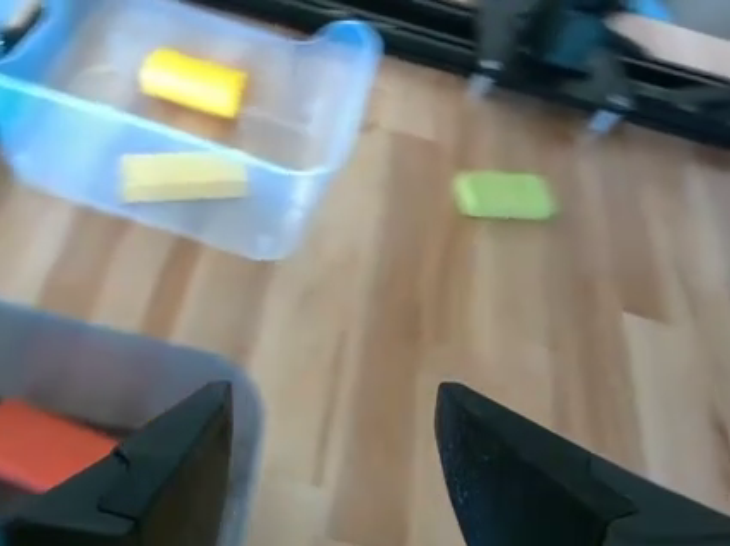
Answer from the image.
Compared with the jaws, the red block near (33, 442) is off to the left.
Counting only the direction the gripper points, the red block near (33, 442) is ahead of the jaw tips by 109 millimetres.
